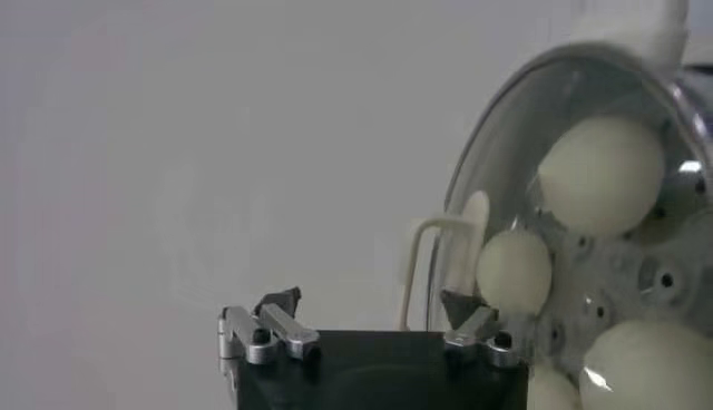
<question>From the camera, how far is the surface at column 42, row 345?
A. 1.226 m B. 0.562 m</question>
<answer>B.</answer>
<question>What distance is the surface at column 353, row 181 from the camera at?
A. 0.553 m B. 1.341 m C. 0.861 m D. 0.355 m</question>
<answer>A.</answer>
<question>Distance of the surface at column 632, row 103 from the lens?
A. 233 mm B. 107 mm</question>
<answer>A.</answer>
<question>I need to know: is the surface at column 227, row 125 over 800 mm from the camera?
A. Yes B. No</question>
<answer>B.</answer>
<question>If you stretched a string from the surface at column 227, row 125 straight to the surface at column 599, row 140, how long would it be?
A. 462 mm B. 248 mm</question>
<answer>A.</answer>
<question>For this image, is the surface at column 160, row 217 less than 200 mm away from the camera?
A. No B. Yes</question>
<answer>A.</answer>
